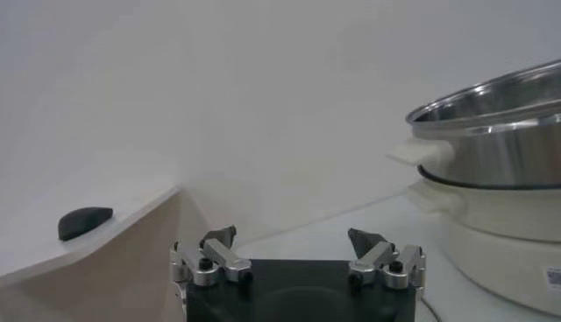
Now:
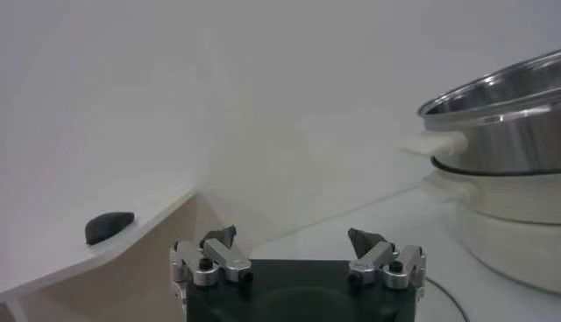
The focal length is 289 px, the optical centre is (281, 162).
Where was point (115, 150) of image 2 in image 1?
[97, 143]
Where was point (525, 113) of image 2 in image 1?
[513, 126]
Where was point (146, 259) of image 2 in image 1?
[126, 256]
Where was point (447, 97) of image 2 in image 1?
[437, 105]
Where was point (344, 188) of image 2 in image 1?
[330, 191]
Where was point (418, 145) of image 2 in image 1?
[405, 153]
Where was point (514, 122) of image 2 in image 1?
[502, 135]
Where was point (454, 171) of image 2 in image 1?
[440, 180]
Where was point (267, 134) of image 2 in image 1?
[255, 133]
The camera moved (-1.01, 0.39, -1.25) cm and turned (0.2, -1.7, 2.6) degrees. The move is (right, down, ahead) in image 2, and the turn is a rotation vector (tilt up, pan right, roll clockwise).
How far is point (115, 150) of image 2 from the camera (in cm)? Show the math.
Same point in image 1: (97, 143)
Lens distortion: small
Corrected for the turn = (97, 143) rotated by (-0.2, 1.7, -2.6) degrees = (108, 152)
Shift in x = 108 − 115 = -7 px, too small to triangulate
Depth ≈ 72.1 cm
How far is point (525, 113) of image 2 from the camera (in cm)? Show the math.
Same point in image 1: (513, 126)
Lens distortion: small
Corrected for the turn = (513, 126) rotated by (-0.2, 1.7, -2.6) degrees = (525, 115)
Shift in y = 115 − 113 = 2 px, too small to triangulate
Depth ≈ 24.9 cm
